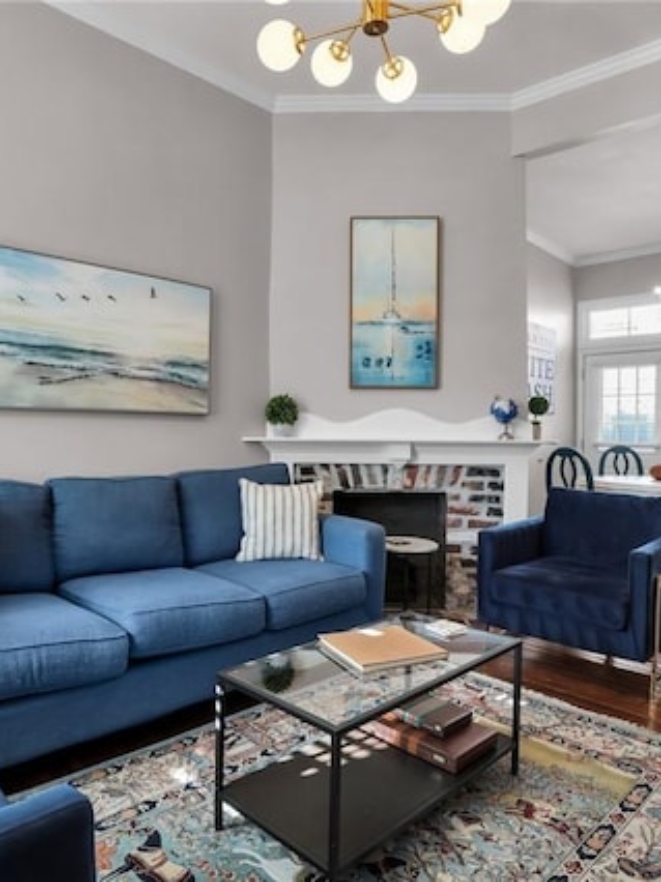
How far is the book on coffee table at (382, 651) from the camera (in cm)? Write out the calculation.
Edge pixels: (317, 640), (447, 653)
Real size ~ 38.2 cm
Size in the image = sqrt((447 - 317)**2 + (653 - 640)**2) = 131 px
Focal length ~ 660 px
Distance = focal length * real size / size in the image = 660 * 38.2 / 131 = 192.5 cm
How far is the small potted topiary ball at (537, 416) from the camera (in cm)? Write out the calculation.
Edge pixels: (538, 394), (538, 440)
Real size ~ 27.0 cm
Size in the image = 440 - 394 = 46 px
Distance = focal length * real size / size in the image = 660 * 27.0 / 46 = 387.4 cm
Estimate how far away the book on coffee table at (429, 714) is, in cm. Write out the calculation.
Edge pixels: (395, 711), (472, 718)
Real size ~ 23.5 cm
Size in the image = sqrt((472 - 395)**2 + (718 - 711)**2) = 77 px
Distance = focal length * real size / size in the image = 660 * 23.5 / 77 = 201.4 cm
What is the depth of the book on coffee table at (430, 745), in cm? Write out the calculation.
Edge pixels: (364, 729), (497, 743)
Real size ~ 39.0 cm
Size in the image = sqrt((497 - 364)**2 + (743 - 729)**2) = 134 px
Distance = focal length * real size / size in the image = 660 * 39.0 / 134 = 192.1 cm
